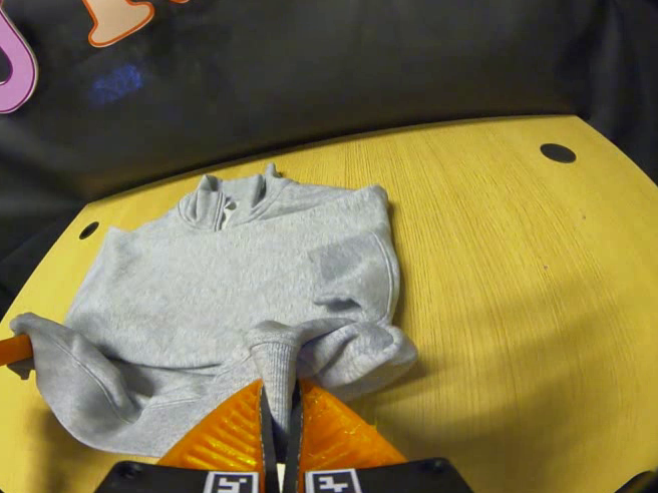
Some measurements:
Need the camera-distance difference: the surface at [328, 224] minus the surface at [257, 416]. Roughly is fine.
Answer: Around 9 inches
Which is further into the scene, the surface at [202, 438] or the garment seen at [240, 282]?
Answer: The garment seen at [240, 282]
How much distance separates the camera from the surface at [430, 209]? Roughly is fine.
Answer: Around 13 inches
Range to the surface at [467, 160]? Roughly is fine.
Answer: Around 15 inches
Where along the depth axis is the surface at [29, 130], counting from the camera? Roughly is fine.
Answer: Around 16 inches
How far off is the surface at [45, 431] from whoever took this picture? Roughly is fine.
Answer: Around 7 inches
Measure how far the garment seen at [240, 282] and the surface at [257, 416] are from each other. Roughly is fine.
Answer: Around 8 inches
Next, the distance between the surface at [45, 431] and the surface at [328, 224]. Roughly is fine.
Answer: Around 16 inches
